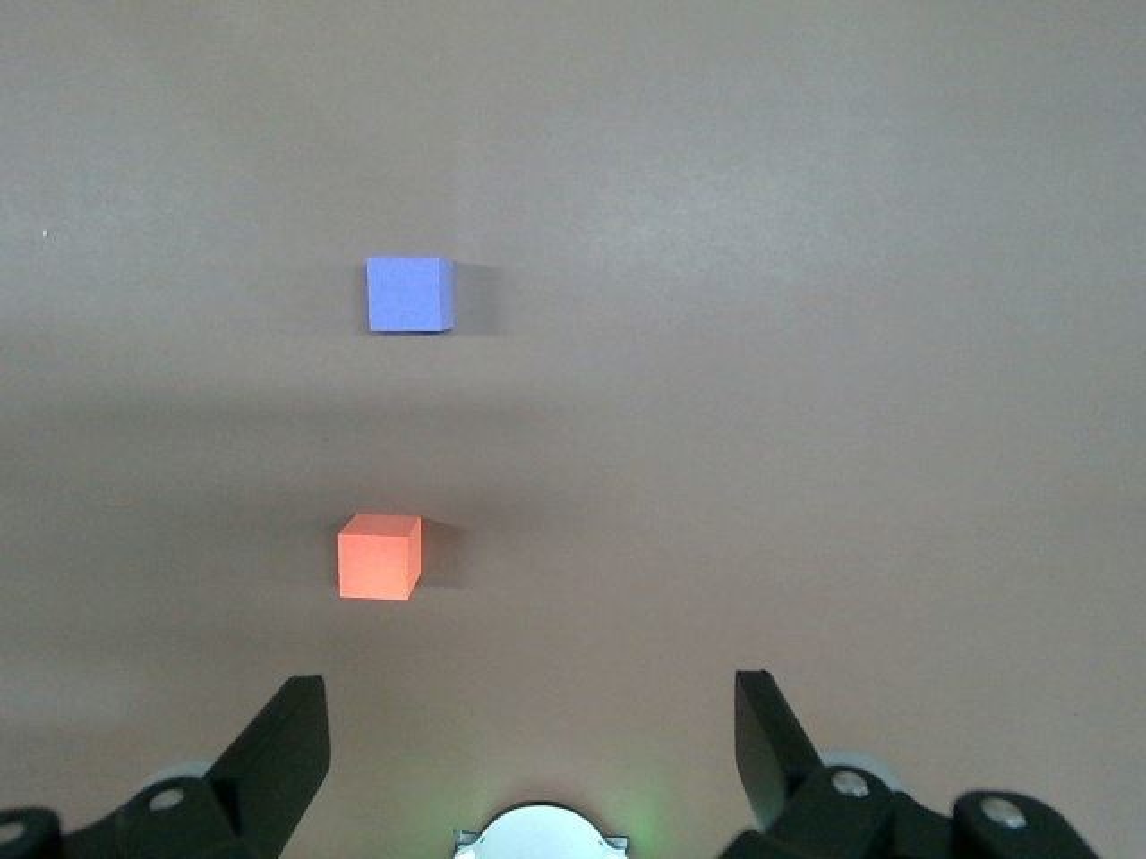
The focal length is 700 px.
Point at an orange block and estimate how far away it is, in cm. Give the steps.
Position in the image: (380, 546)
Endpoints: (380, 514), (380, 598)
Size in the image = 598 - 514 = 84 px
True size ≈ 7.8 cm
Depth = focal length * true size / size in the image = 700 * 7.8 / 84 = 65.0 cm
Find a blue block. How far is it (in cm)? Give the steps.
Position in the image: (407, 287)
Endpoints: (367, 295), (452, 295)
Size in the image = 452 - 367 = 85 px
True size ≈ 6.8 cm
Depth = focal length * true size / size in the image = 700 * 6.8 / 85 = 56.0 cm
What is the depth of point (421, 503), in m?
0.667
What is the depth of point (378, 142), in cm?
60.1
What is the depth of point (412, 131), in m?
0.599
